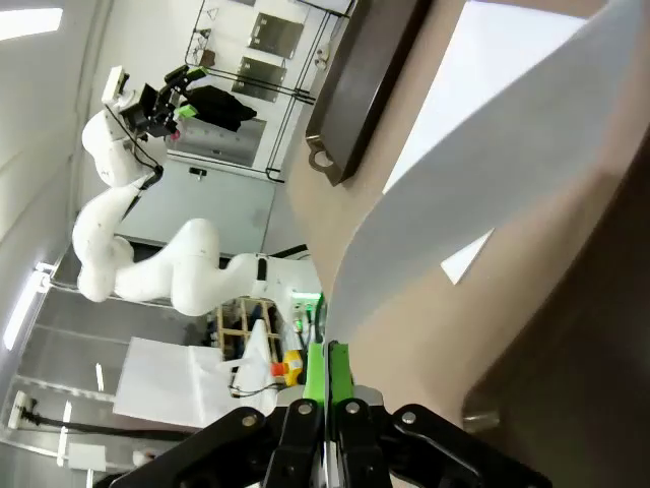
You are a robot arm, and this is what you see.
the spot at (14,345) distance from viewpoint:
254.4 centimetres
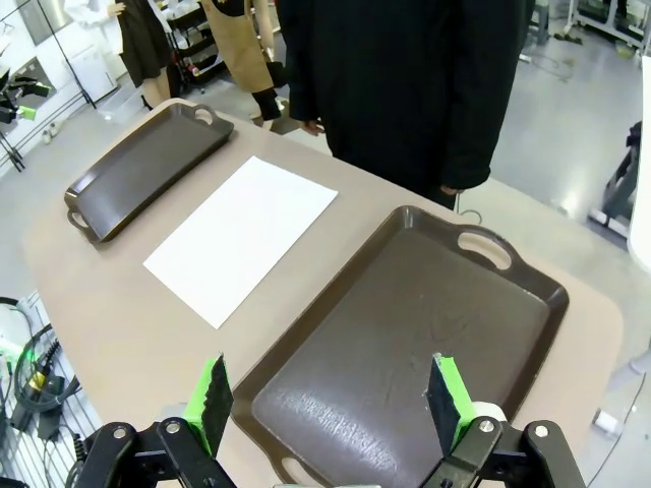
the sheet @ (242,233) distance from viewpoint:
59.6 centimetres
